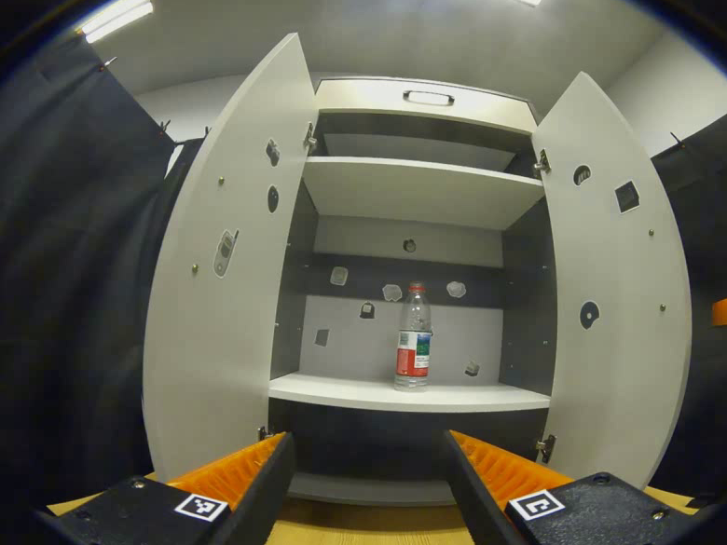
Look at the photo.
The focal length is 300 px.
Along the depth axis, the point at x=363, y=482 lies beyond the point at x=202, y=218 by 225 millimeters.
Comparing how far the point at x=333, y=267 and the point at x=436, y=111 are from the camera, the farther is the point at x=333, y=267.
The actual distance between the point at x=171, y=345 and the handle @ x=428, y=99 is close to 661 millimeters.
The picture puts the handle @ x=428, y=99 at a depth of 532 millimeters.
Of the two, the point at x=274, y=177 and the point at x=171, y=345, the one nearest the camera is the point at x=171, y=345.
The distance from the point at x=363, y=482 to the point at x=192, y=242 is 573 millimeters.
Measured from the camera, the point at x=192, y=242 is 220 millimeters away.
